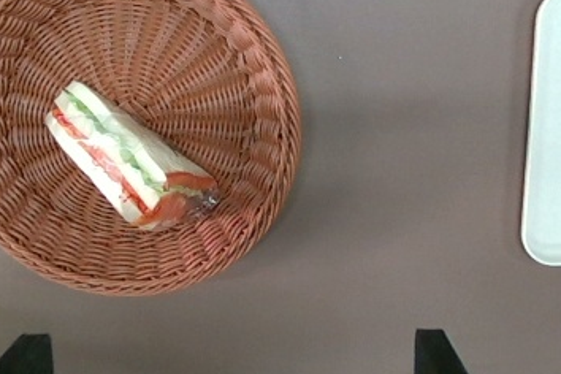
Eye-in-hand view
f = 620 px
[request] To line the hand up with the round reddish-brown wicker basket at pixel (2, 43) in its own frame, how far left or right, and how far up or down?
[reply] 8.4 inches to the left / 2.1 inches up
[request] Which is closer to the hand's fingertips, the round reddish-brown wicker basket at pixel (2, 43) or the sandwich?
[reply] The sandwich
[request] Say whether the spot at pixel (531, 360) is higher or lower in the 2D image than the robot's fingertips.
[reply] Lower
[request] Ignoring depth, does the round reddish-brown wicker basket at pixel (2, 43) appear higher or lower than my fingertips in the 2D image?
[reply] Higher
